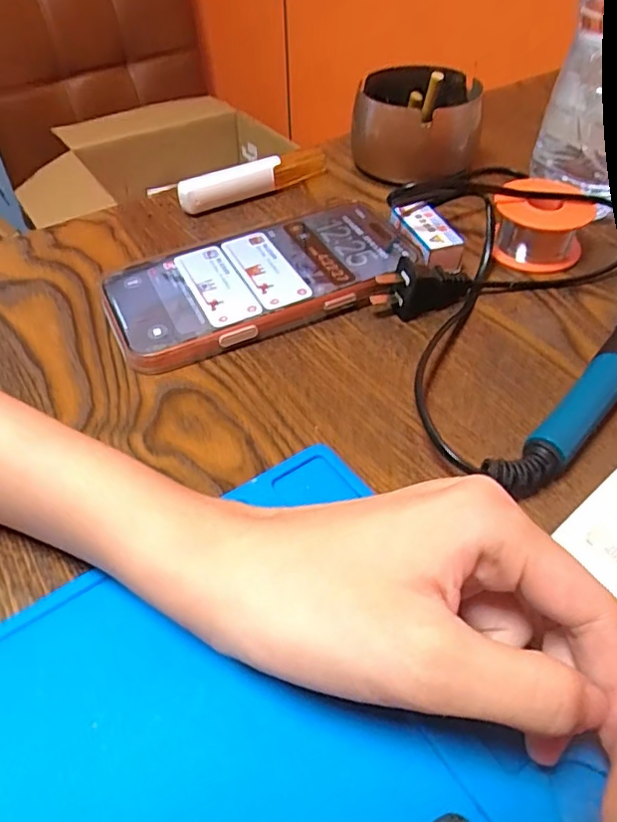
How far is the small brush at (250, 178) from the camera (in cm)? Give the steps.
Edges: (178, 201), (325, 160)
Real size across the view ≈ 10.0 cm
Size in pixels = √((325 - 178)² + (201 - 160)²) = 153 px
Focal length ≈ 590 px
Distance from the camera = focal length · real size / size in pixels = 590 · 10.0 / 153 = 38.6 cm
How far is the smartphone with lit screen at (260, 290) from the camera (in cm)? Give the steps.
Edges: (113, 330), (403, 234)
Real size across the view ≈ 16.5 cm
Size in pixels = √((403 - 113)² + (330 - 234)²) = 305 px
Distance from the camera = focal length · real size / size in pixels = 590 · 16.5 / 305 = 31.9 cm
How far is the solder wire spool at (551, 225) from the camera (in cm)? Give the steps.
Edges: (496, 213), (596, 213)
Real size across the view ≈ 5.7 cm
Size in pixels = 596 - 496 = 100 px
Distance from the camera = focal length · real size / size in pixels = 590 · 5.7 / 100 = 33.6 cm
